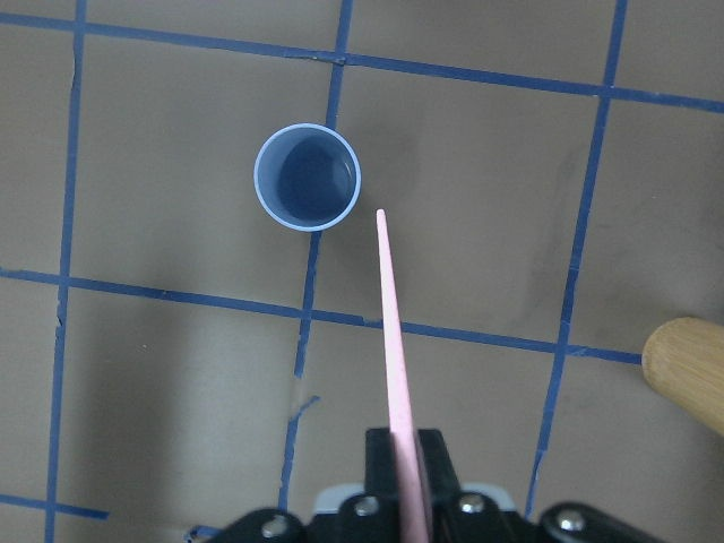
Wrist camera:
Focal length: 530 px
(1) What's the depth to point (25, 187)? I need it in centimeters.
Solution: about 50.3 cm
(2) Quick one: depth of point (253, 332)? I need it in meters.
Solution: about 0.510 m
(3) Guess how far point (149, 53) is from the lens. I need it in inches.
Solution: about 19.0 in
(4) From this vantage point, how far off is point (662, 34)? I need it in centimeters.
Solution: about 46.1 cm
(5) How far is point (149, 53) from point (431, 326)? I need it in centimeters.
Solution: about 36.4 cm
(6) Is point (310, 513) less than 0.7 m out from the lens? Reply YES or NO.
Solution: YES
